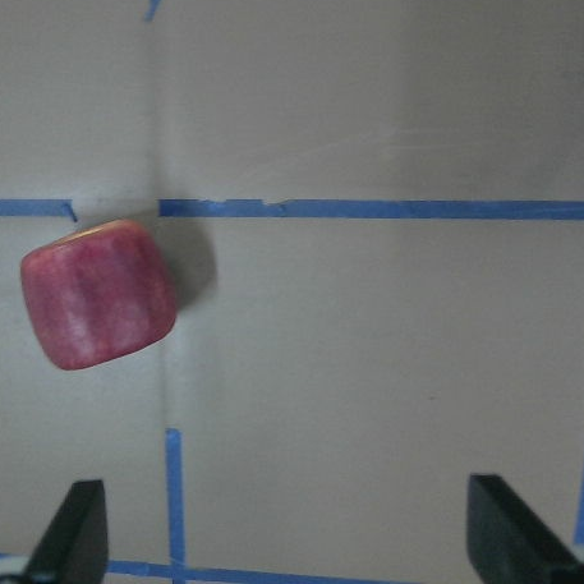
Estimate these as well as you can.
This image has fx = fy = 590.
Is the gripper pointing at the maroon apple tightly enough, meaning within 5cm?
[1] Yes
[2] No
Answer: 2
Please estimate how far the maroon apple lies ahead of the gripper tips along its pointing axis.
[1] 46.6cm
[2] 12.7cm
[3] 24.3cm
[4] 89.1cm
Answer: 2
